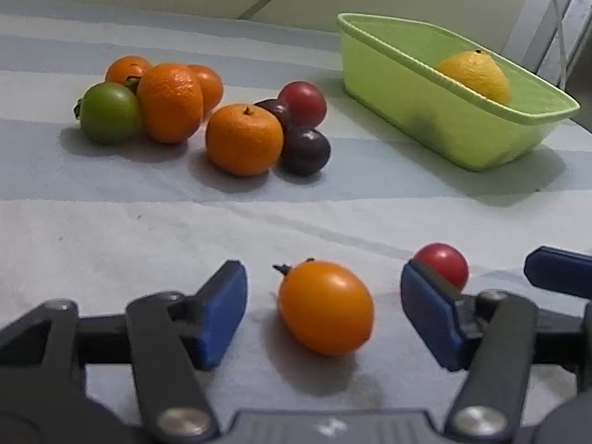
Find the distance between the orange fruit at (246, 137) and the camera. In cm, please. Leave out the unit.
22.4

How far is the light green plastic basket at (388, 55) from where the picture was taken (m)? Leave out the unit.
0.324

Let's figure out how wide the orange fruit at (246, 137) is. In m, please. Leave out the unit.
0.036

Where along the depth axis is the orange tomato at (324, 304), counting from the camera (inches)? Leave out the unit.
5.7

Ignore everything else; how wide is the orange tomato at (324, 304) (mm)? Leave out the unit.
32

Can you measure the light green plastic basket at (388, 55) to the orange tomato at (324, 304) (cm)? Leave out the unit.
21.4

